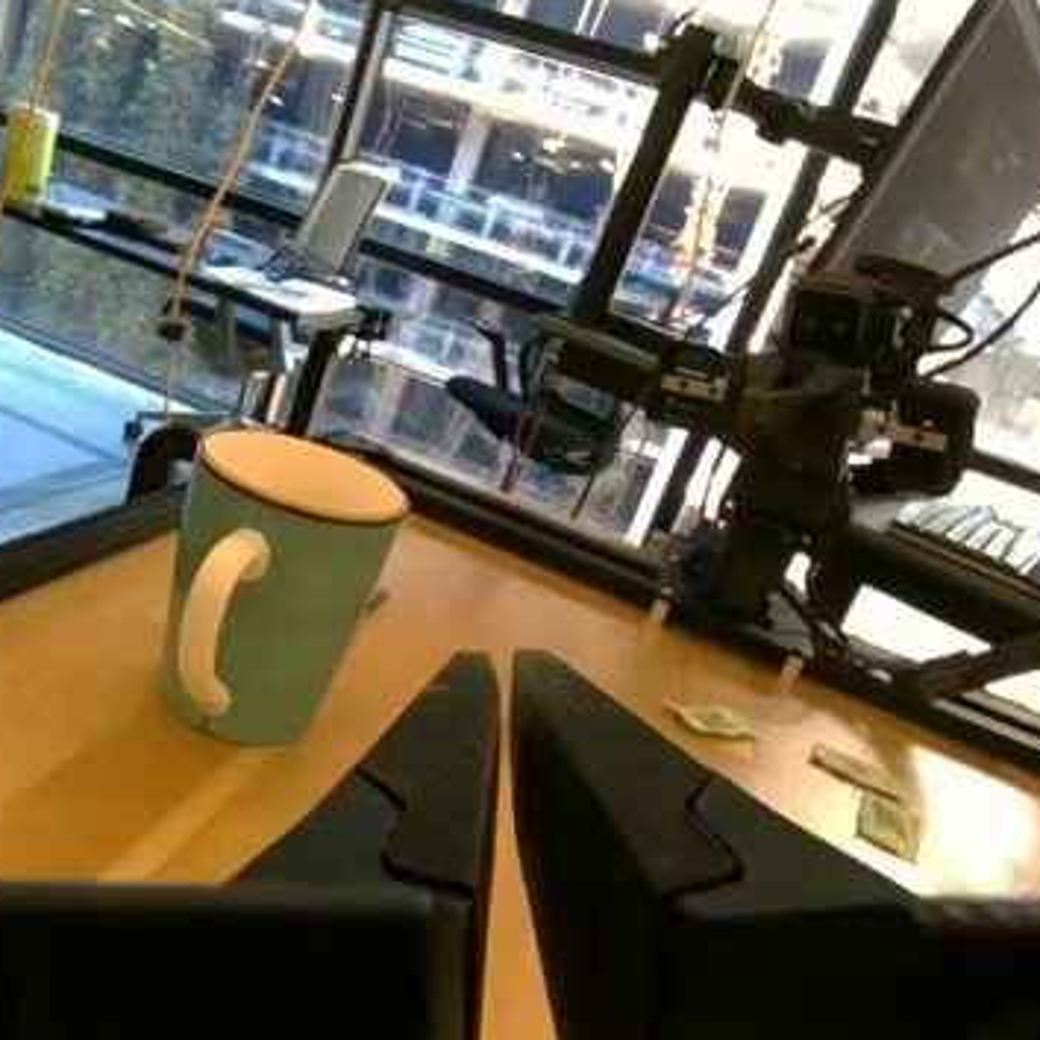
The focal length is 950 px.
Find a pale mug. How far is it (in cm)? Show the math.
Location: (277, 586)
Opposite edges: (176, 556), (358, 624)
Apparent span = √((358 - 176)² + (624 - 556)²) = 194 px
Physical span ≈ 8.3 cm
Distance = focal length · physical span / apparent span = 950 · 8.3 / 194 = 40.6 cm
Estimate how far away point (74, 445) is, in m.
3.136
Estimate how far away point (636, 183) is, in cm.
126.9
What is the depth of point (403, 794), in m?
0.070
